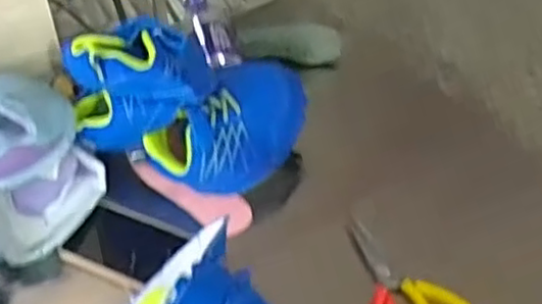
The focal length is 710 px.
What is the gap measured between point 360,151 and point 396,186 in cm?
6.5

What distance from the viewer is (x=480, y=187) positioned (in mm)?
821

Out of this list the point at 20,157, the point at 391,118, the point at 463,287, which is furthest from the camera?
the point at 391,118

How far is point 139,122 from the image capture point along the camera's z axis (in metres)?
0.748

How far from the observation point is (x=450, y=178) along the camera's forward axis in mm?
839

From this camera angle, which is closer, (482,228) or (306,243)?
(482,228)

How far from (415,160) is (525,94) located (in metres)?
1.482

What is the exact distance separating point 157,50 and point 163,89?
39 mm

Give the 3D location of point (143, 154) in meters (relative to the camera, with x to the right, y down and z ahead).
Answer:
(-0.137, 0.003, 0.757)

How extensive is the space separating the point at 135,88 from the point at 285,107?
0.166 meters

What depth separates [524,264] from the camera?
2.564 ft

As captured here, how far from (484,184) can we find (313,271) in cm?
23.0

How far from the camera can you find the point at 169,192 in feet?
2.678

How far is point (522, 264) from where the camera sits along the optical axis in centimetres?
78.2

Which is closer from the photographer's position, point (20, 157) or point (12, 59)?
point (20, 157)

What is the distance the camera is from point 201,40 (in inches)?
36.40

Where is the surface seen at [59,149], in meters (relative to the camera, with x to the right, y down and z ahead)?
(-0.221, -0.003, 0.729)

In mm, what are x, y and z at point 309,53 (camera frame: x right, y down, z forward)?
(52, -133, 968)

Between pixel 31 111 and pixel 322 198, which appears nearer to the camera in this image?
pixel 31 111

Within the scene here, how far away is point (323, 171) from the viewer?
2.969ft

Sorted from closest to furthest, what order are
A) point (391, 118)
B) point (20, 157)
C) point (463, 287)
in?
point (20, 157), point (463, 287), point (391, 118)

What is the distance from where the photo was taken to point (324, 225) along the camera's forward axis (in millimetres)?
896

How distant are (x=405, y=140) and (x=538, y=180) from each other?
0.156 m
